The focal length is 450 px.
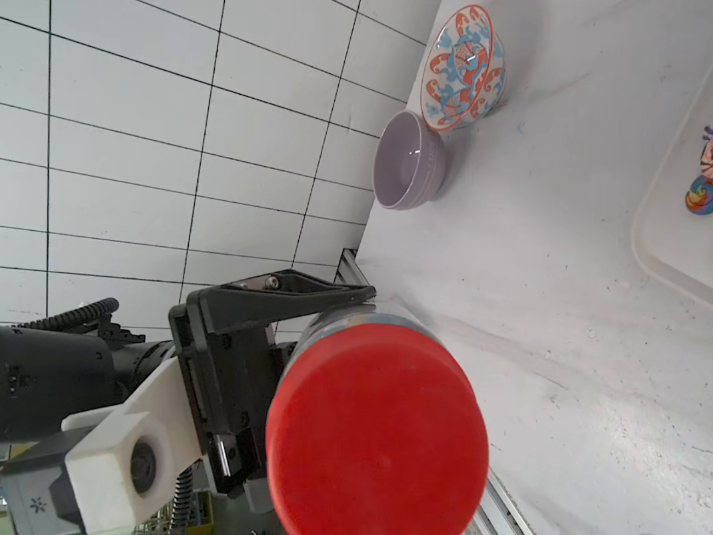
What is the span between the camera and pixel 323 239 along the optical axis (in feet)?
2.601

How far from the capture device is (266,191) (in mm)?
719

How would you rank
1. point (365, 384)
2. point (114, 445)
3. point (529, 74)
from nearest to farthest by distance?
point (365, 384) → point (114, 445) → point (529, 74)

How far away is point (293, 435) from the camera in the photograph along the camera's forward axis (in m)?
0.119

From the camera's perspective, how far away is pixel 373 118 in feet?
2.390

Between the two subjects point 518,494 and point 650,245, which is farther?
point 518,494

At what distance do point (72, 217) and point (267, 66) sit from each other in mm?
320

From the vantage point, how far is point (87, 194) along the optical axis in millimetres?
634

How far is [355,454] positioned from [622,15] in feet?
1.400

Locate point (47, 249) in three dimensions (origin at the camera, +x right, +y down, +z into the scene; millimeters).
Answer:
(-408, -19, 647)

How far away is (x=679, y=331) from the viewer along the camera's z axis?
0.303 metres

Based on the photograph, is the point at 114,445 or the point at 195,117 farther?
the point at 195,117

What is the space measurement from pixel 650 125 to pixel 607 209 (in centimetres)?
6.7

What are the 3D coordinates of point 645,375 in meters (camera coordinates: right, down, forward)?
(0.224, 0.078, 0.320)

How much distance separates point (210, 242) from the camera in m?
0.722

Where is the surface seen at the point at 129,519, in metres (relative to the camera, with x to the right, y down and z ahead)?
(-0.079, 0.083, 0.161)

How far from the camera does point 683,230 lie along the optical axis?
12.14 inches

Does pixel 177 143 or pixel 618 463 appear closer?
pixel 618 463

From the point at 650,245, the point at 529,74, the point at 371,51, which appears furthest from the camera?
the point at 371,51

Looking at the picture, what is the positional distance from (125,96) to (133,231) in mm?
168

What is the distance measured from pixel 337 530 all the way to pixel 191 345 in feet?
0.469

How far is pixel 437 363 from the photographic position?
0.122 metres

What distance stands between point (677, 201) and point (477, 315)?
0.231m
